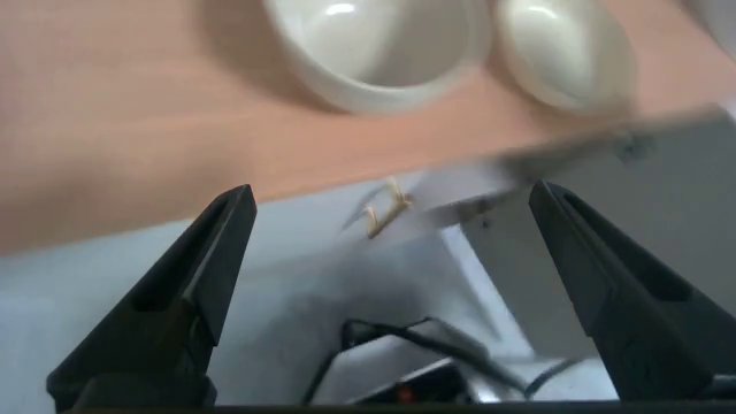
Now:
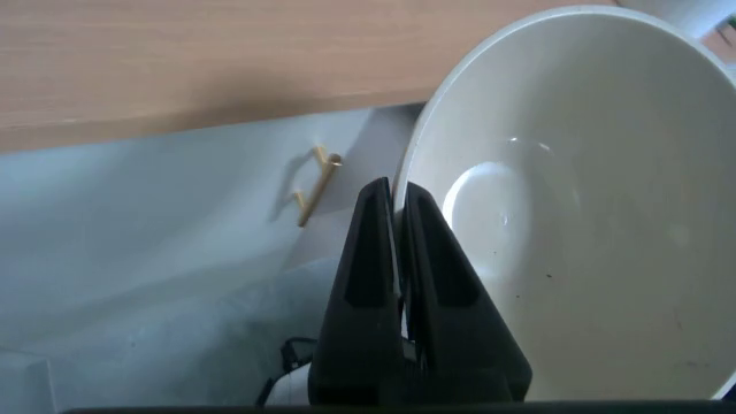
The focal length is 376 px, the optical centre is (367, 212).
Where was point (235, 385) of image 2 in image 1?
[297, 351]
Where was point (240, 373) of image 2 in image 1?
[302, 340]
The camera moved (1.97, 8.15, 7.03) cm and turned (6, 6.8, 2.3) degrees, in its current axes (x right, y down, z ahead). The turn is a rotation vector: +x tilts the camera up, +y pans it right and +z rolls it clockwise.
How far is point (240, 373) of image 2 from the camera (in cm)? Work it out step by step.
In image 1: (302, 340)
Lens distortion: small
Without the rotation = (302, 340) rotated by (-6, -6.8, -2.3) degrees = (257, 394)
Shift in y = 394 − 373 = 21 px
Pixels from centre = 394 − 212 = 182 px
Depth = (focal length × move down − pixels from centre × move ahead) / shift = (376 × 8.15 − 182 × 7.03) / 21 = (3064.4 − 1279.46) / 21 = 1784.94 / 21 = 85.0 cm
